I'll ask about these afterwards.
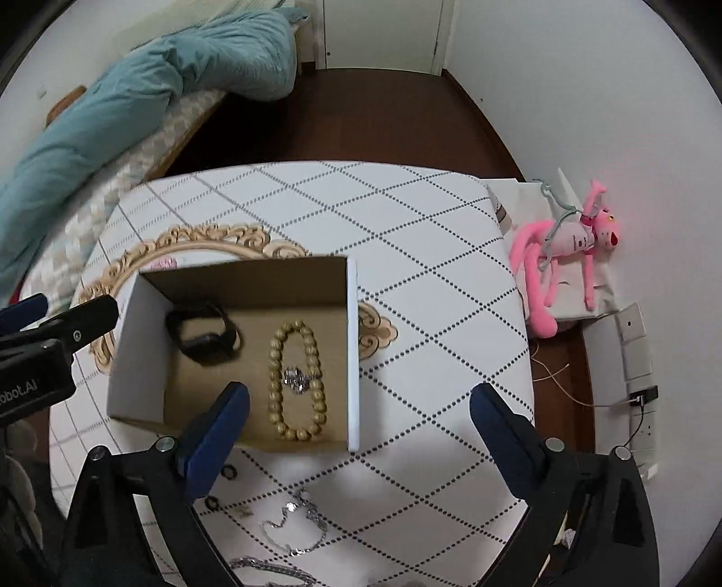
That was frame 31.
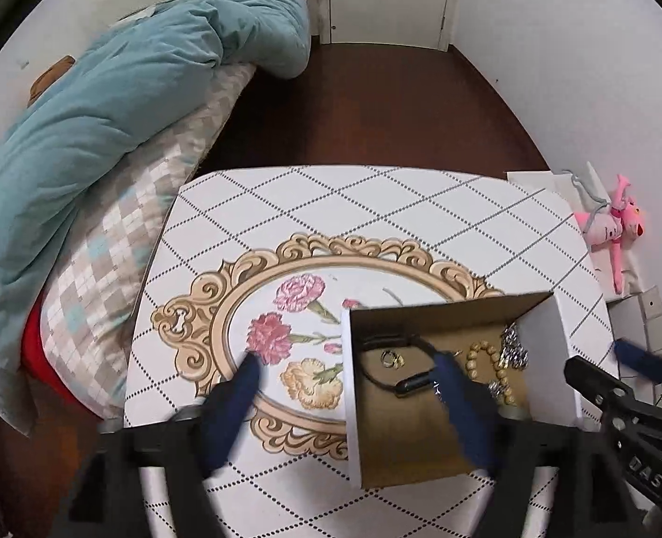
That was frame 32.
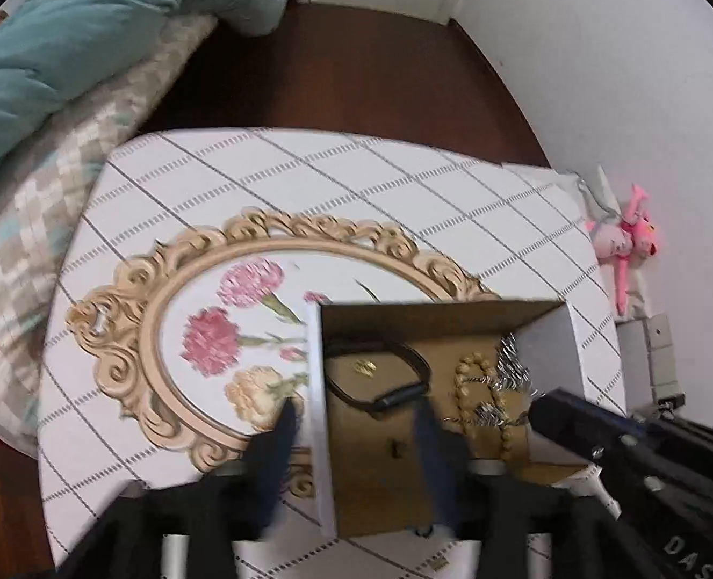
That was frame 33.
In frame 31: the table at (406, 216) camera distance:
28.3 centimeters.
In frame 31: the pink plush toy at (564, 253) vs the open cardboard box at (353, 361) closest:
The open cardboard box.
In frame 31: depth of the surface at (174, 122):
43.0 centimeters.
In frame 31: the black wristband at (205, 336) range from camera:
18.7 centimeters.
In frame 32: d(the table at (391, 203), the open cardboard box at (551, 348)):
22.5 centimeters.
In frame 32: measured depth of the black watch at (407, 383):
19.4 centimeters.
